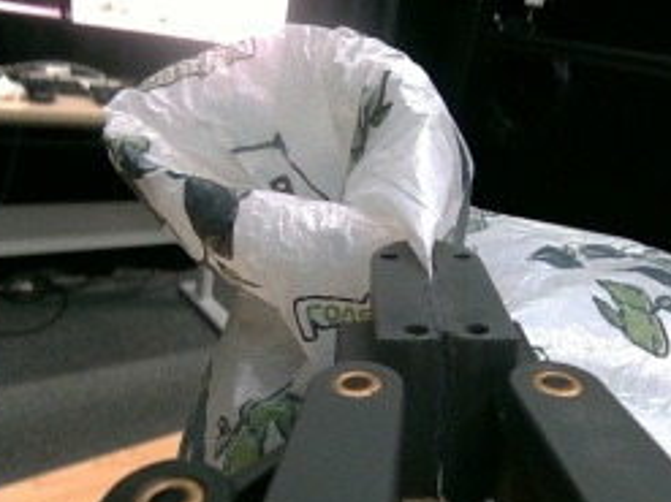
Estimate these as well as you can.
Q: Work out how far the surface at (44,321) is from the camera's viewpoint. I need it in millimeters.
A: 1806
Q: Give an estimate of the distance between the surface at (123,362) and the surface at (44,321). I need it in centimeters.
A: 32
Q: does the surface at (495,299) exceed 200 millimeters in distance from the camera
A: no
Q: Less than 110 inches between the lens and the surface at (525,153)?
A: yes
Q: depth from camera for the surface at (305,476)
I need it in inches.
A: 2
